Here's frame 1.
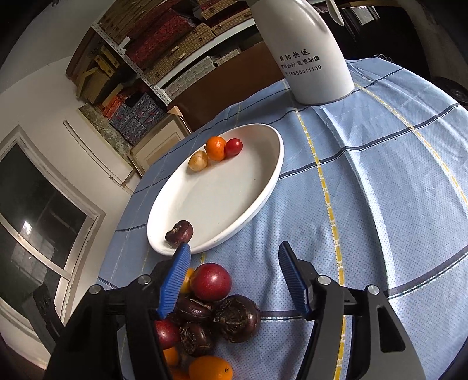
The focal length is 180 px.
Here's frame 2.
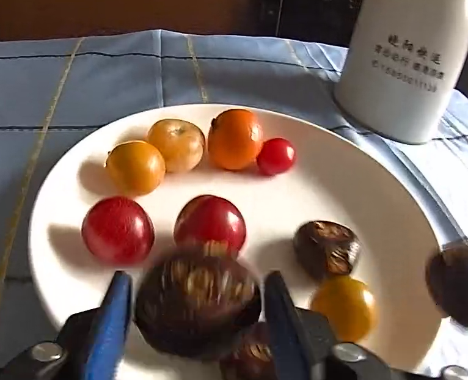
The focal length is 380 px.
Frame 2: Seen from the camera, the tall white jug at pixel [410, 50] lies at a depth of 34.2 centimeters.
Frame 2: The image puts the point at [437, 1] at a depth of 31.0 centimeters.
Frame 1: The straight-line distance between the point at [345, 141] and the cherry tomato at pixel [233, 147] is 18.0 centimeters.
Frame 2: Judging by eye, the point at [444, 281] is 13.3 centimeters from the camera.
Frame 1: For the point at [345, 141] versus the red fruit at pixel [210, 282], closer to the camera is the red fruit at pixel [210, 282].
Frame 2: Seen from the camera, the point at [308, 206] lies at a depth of 27.6 centimeters.
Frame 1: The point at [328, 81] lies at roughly 23.7 centimeters from the camera.
